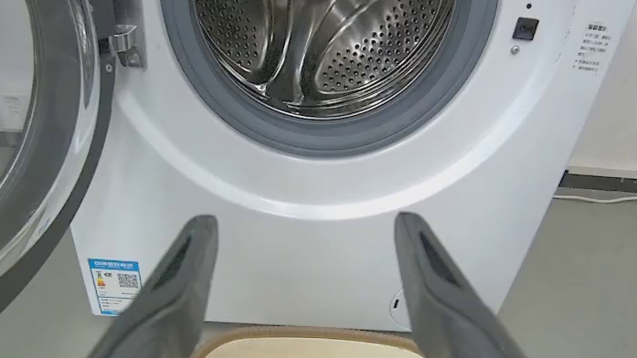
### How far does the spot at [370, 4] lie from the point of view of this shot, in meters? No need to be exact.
0.78 m

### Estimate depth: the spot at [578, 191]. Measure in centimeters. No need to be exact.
117 cm

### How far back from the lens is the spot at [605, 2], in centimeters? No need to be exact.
44 cm

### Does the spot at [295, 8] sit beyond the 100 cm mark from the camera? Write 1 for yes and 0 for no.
0

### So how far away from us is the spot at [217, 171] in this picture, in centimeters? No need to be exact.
55 cm

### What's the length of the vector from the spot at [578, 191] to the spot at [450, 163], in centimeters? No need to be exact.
81 cm

